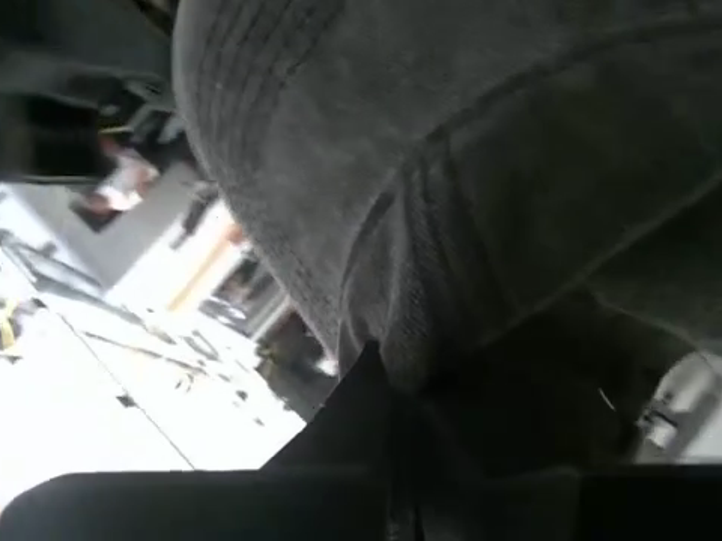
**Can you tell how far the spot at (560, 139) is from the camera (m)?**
0.086 meters

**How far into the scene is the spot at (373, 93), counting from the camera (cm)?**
10.2 centimeters

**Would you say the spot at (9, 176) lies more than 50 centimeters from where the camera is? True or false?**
False

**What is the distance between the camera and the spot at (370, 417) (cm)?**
7.1 centimeters

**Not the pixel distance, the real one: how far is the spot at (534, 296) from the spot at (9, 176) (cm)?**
23.9 centimeters

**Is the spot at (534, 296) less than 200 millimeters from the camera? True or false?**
True

